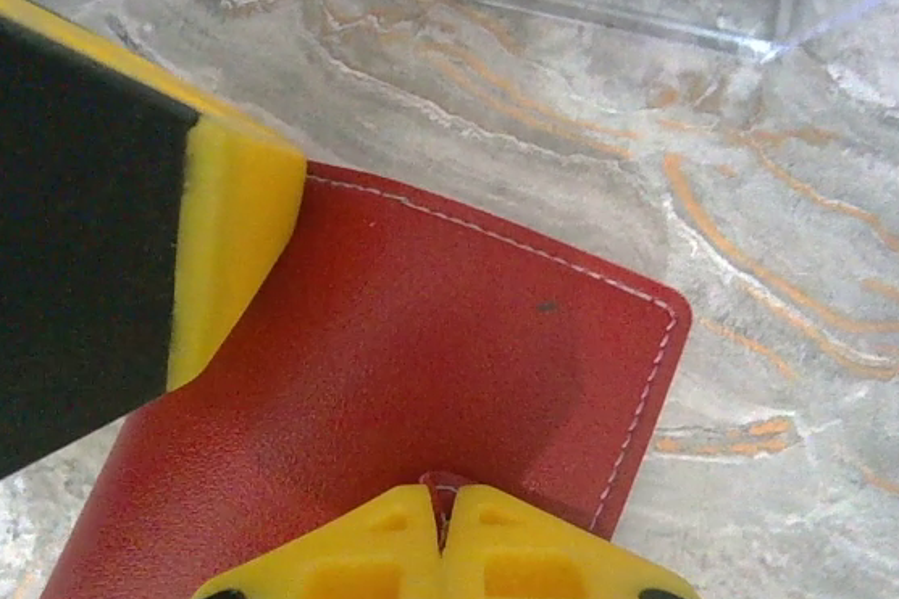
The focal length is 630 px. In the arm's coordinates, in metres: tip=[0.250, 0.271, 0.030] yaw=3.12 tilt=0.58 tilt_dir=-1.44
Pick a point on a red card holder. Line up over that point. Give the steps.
Red card holder: pixel (423, 336)
Going straight down, the gripper lands at: (451, 496)
Offset right in the picture ≈ -0.003 m
Offset up in the picture ≈ 0.027 m
Picture right, in the arm's axes = (cos(yaw), sin(yaw)) = (cos(3.12), sin(3.12)) = (-1.000, 0.022)
Picture up, in the arm's axes = (-sin(yaw), cos(yaw)) = (-0.022, -1.000)
Move = offset right × picture right + offset up × picture up = -0.003 × (-1.000, 0.022) + 0.027 × (-0.022, -1.000) = (0.002, -0.027) m
New position = tip + move = (0.250, 0.271) + (0.002, -0.027) = (0.252, 0.244) m
Length of the move = √(0.002² + (-0.027)²) = 0.027 m
Lined up already (within 0.02 m)? 0.027 ≥ 0.02, so no
